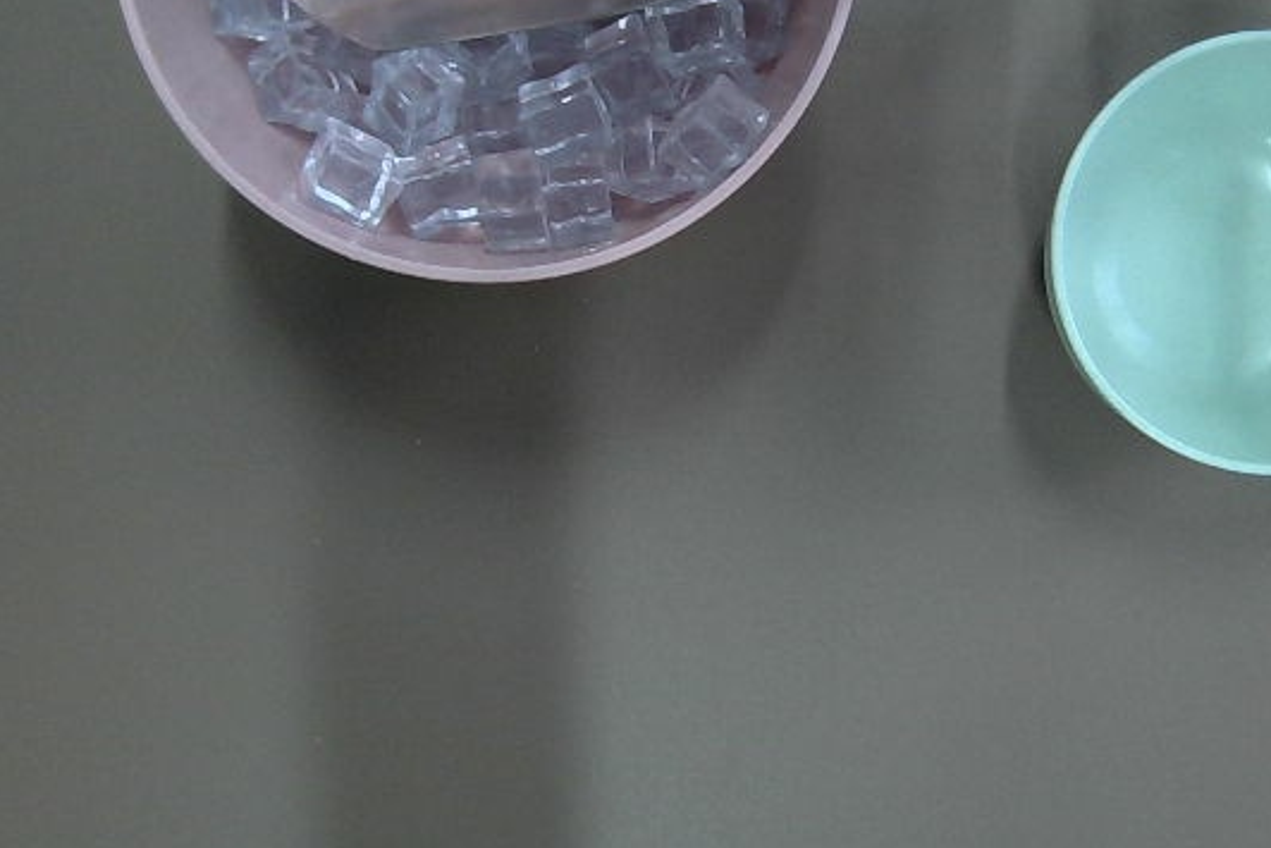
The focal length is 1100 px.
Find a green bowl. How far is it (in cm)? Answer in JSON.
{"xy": [1262, 232], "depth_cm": 38.7}
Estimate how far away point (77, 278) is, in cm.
38.9
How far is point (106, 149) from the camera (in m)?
0.390
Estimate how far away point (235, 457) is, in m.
0.389
